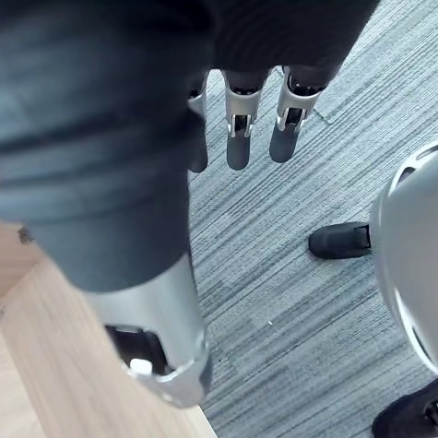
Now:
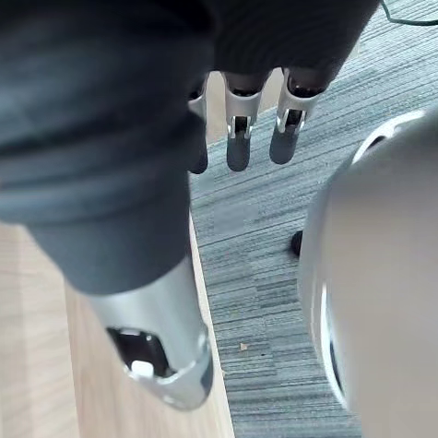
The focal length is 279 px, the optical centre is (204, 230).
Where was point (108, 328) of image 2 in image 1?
on the gripper
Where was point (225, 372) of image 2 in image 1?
hidden
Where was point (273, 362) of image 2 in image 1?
[230, 362]
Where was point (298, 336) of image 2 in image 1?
[240, 328]
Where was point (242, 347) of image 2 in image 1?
hidden
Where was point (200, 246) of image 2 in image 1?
hidden
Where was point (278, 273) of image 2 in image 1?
[204, 282]
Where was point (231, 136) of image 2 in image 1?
on the gripper
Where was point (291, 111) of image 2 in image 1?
on the gripper
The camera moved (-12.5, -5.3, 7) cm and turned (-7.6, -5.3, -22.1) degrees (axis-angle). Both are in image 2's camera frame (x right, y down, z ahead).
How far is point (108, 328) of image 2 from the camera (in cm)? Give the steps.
In image 1: it moves with the camera, so can't triangulate
Estimated depth ≈ 6.5 cm
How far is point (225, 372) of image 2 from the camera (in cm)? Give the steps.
In image 1: hidden, so can't triangulate
Estimated depth ≈ 61.4 cm
